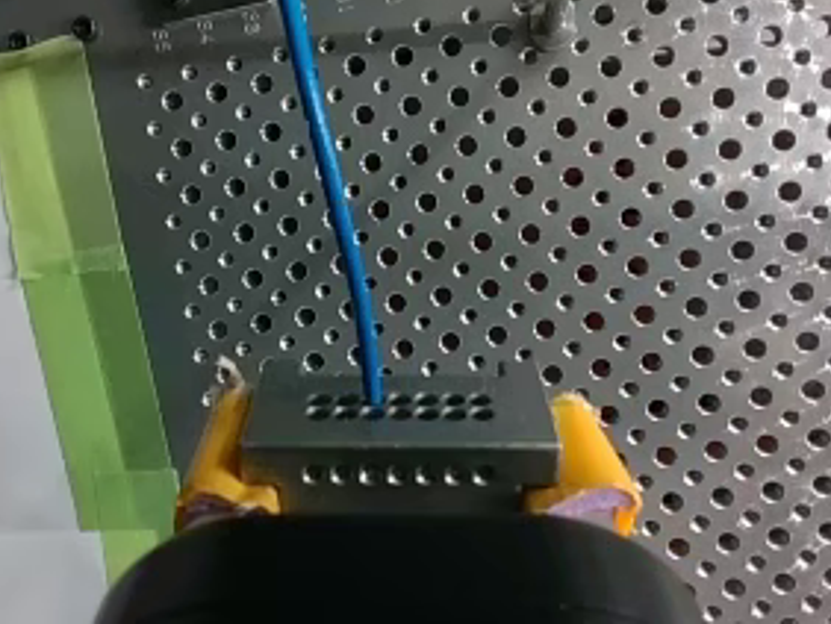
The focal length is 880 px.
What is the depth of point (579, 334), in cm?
36.8
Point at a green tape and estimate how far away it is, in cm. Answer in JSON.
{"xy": [36, 86], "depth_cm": 38.6}
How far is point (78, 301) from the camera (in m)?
0.398
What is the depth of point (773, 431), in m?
0.363
